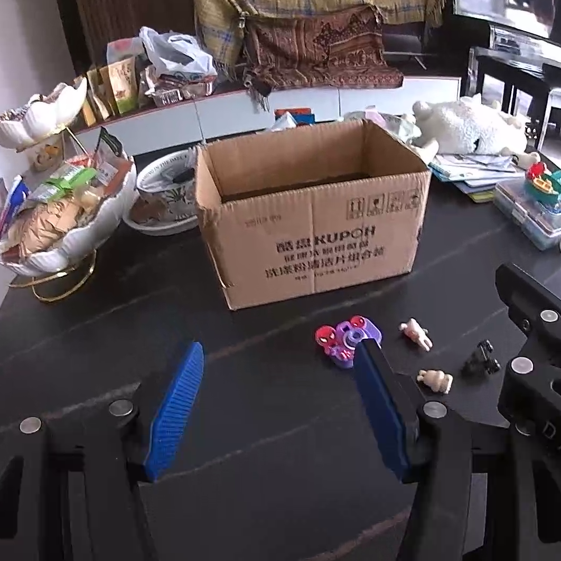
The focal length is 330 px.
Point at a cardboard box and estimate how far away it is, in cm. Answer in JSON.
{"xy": [307, 209], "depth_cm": 29.7}
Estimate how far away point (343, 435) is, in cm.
26.7
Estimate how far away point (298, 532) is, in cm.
20.4
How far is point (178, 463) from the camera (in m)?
0.260
